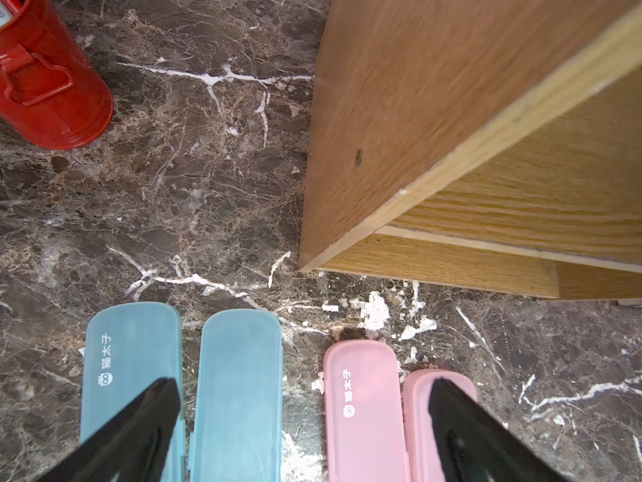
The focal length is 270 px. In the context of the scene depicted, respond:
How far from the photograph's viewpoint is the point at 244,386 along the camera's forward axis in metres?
0.241

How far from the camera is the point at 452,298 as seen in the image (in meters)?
0.331

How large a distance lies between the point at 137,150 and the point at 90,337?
17.7cm

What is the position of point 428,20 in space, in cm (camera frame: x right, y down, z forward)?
(3.5, -6.8, 9.2)

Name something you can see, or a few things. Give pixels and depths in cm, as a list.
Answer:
- red pen cup (30, 82): 18.8 cm

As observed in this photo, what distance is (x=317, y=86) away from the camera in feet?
1.042

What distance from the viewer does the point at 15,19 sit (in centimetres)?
16.2

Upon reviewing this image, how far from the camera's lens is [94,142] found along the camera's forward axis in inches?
10.45

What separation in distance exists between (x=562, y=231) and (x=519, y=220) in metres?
0.027

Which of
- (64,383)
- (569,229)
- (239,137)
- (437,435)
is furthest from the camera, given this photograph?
(239,137)

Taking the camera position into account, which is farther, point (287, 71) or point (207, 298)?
point (287, 71)

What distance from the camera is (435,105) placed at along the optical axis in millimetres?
81

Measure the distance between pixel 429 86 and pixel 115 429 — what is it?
127 mm

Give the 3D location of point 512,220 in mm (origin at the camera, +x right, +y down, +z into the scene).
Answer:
(99, -10, 149)

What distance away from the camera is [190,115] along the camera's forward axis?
0.297 m

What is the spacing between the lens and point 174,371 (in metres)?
0.230
